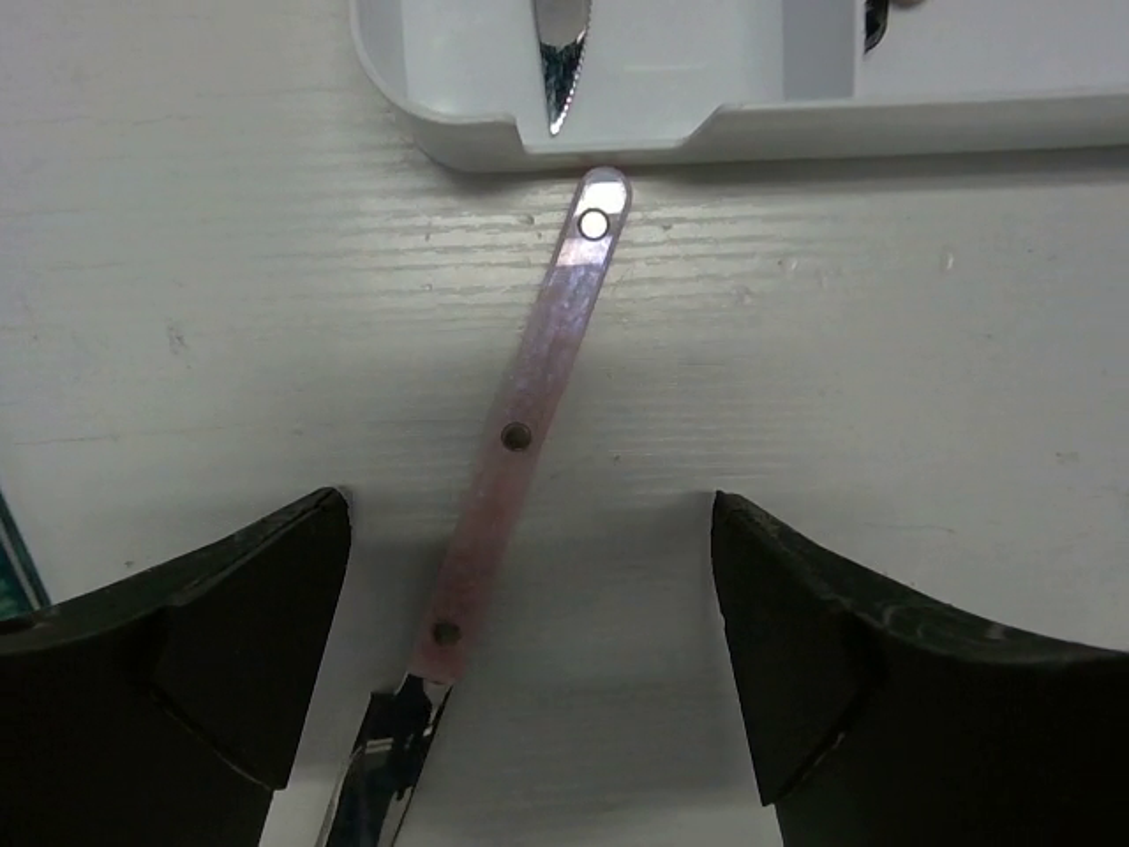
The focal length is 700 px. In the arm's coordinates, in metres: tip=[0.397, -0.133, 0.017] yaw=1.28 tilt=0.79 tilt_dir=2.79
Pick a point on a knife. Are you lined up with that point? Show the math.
Knife: pixel (374, 793)
Where the gripper would land if it went straight down: (526, 506)
Error right in the image: about -0.036 m
Error up in the image: about -0.069 m
Image right, in the arm's axes = (cos(yaw), sin(yaw)) = (cos(1.28), sin(1.28)) = (0.287, 0.958)
Image up, in the arm's axes = (-sin(yaw), cos(yaw)) = (-0.958, 0.287)
Move = error right * image right + error up * image up = -0.036 * (0.287, 0.958) + (-0.069) * (-0.958, 0.287) = (0.056, -0.054) m
New position = tip + move = (0.397, -0.133) + (0.056, -0.054) = (0.453, -0.187) m
Length of the move = sqrt(0.056^2 + (-0.054)^2) = 0.078 m
Lined up (within 0.02 m)? 0.078 >= 0.02, so no
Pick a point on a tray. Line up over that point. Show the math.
Tray: pixel (711, 80)
Where the gripper would land if it went straight down: (526, 506)
Error right in the image: about 0.037 m
Error up in the image: about 0.088 m
Image right, in the arm's axes = (cos(yaw), sin(yaw)) = (cos(1.28), sin(1.28)) = (0.287, 0.958)
Image up, in the arm's axes = (-sin(yaw), cos(yaw)) = (-0.958, 0.287)
Move = error right * image right + error up * image up = 0.037 * (0.287, 0.958) + 0.088 * (-0.958, 0.287) = (-0.074, 0.061) m
New position = tip + move = (0.397, -0.133) + (-0.074, 0.061) = (0.323, -0.072) m
Length of the move = sqrt((-0.074)^2 + 0.061^2) = 0.096 m
Lined up before the move (within 0.02 m)? 0.096 >= 0.02, so no
